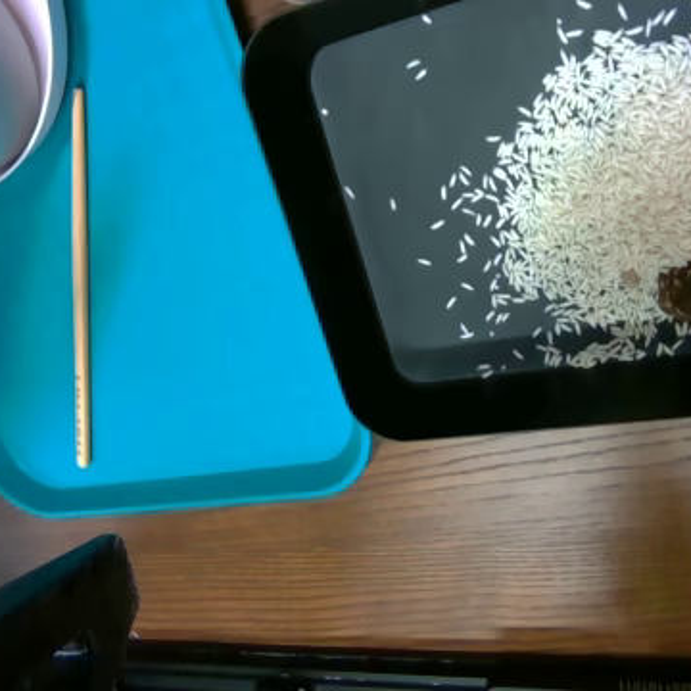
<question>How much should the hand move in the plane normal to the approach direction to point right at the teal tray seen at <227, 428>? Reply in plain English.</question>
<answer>It's 12.1 cm left and 12.9 cm down.</answer>
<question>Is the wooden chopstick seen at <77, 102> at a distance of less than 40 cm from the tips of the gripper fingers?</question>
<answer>Yes</answer>
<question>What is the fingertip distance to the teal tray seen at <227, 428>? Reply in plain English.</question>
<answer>approx 30.0 cm</answer>
